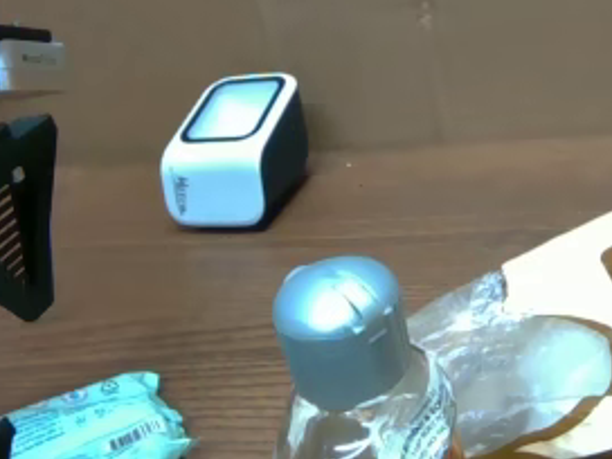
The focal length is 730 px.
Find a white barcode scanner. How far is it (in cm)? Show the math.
Location: (235, 154)
Edges: (167, 150), (307, 150)
Size in the image = 307 - 167 = 140 px
Real size ~ 11.5 cm
Depth = focal length * real size / size in the image = 730 * 11.5 / 140 = 60.0 cm
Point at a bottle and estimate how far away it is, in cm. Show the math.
Location: (370, 455)
Edges: (278, 447), (455, 415)
Size in the image = sqrt((455 - 278)**2 + (447 - 415)**2) = 180 px
Real size ~ 4.7 cm
Depth = focal length * real size / size in the image = 730 * 4.7 / 180 = 19.1 cm
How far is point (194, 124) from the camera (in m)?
0.591
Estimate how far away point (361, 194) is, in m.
0.588
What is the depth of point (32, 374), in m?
0.446
